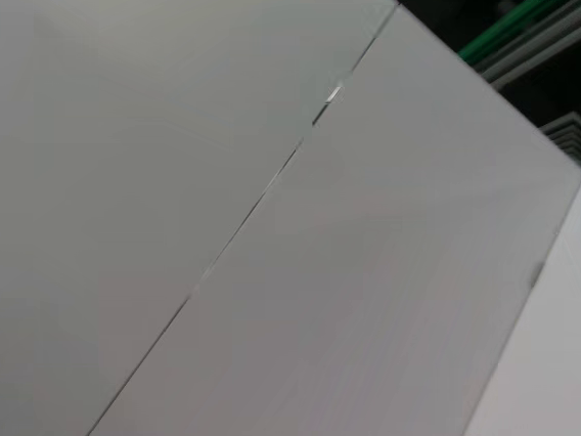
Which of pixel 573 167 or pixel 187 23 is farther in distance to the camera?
pixel 573 167

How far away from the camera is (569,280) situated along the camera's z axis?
0.845m

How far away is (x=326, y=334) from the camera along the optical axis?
0.768 m

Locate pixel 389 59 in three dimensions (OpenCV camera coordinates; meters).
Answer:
(0.141, -0.226, 0.885)

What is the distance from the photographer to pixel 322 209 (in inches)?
31.29

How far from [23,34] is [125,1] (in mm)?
124

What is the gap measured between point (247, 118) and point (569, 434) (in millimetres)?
516

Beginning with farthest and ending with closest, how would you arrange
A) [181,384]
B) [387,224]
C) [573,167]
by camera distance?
[573,167] > [387,224] > [181,384]

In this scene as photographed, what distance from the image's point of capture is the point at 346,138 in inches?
32.60

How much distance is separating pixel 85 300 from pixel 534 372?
55.1 centimetres

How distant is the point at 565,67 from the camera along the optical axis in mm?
3019

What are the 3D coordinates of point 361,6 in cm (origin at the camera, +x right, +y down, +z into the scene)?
(10.1, -30.1, 88.7)

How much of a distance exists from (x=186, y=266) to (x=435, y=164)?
0.385 metres

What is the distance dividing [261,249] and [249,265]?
2.6 cm

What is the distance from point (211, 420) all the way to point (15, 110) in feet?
1.335

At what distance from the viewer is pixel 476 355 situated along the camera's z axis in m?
0.843

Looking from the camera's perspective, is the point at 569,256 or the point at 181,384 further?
the point at 569,256

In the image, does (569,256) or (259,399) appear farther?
(569,256)

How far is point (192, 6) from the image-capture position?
784mm

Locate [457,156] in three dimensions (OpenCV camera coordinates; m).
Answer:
(0.243, -0.090, 0.898)

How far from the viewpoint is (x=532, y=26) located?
2.676m

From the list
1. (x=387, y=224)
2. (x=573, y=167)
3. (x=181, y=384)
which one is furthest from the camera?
(x=573, y=167)

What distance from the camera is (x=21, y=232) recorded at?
0.677 metres
